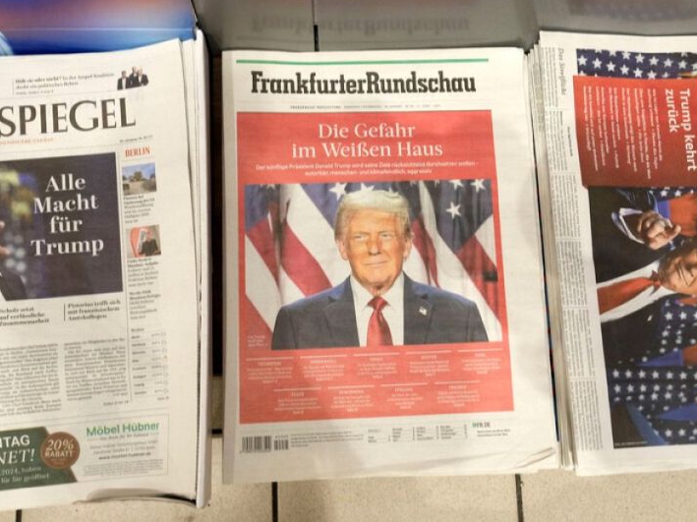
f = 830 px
depth from camera for the frankfurter rundschau newspaper at column 383, row 266
Answer: 77.3 centimetres.
For the log: distance between the frankfurter rundschau newspaper at column 383, row 266 and point column 497, row 409?
Answer: 16.6 centimetres.
how far apart point column 398, row 316 and point column 30, row 343
Answer: 32.8 centimetres.
Report the depth value at point column 398, row 316.
Answer: 76.7 centimetres.
what depth is point column 497, row 409 at
Answer: 76.0 centimetres.
what depth is point column 384, row 44 at
Answer: 78.9 centimetres.
Depth estimate for point column 30, row 343, please.
Answer: 73.3 centimetres.
